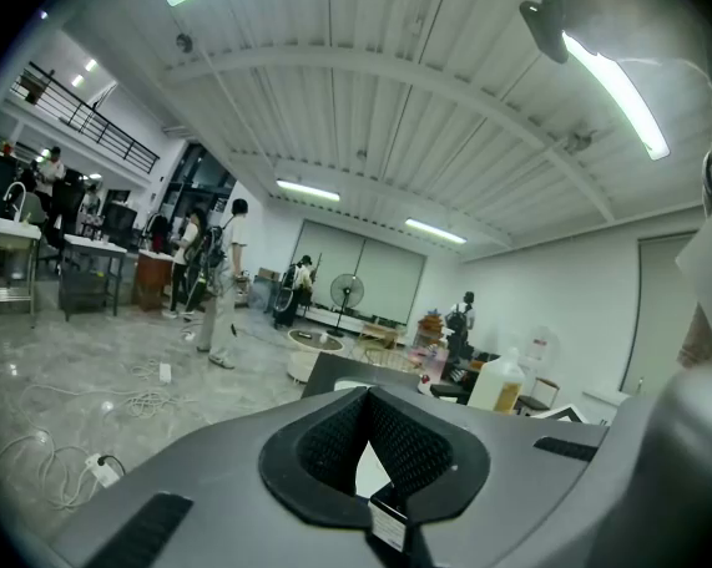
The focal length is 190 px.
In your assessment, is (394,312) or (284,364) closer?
(284,364)

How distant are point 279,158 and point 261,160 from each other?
1.285ft

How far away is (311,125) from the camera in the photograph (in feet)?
6.564

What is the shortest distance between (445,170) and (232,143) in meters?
3.470

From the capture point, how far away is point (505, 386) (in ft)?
0.952

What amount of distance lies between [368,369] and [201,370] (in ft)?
5.275

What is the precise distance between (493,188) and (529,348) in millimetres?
2365

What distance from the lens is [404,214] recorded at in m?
3.776

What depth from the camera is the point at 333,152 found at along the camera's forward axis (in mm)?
2473

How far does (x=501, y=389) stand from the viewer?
0.948 ft

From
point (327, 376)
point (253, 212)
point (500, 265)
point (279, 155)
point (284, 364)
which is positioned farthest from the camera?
point (253, 212)

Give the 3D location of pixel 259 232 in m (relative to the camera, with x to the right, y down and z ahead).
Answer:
(-2.454, -1.344, 4.509)

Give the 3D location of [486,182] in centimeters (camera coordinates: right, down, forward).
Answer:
(170.6, -137.1, 203.3)

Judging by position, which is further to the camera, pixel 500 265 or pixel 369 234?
pixel 369 234

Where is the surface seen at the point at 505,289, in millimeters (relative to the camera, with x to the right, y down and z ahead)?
(2893, 74, 3070)

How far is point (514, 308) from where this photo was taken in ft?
8.909

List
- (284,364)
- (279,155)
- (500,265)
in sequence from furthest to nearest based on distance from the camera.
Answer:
(500,265), (279,155), (284,364)

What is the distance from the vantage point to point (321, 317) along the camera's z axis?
4.269m

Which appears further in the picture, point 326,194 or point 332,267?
point 332,267

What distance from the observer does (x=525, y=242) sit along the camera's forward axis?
8.593 ft

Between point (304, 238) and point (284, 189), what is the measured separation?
1.250 meters

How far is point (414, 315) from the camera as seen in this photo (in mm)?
4524

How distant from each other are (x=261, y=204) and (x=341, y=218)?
2167 mm
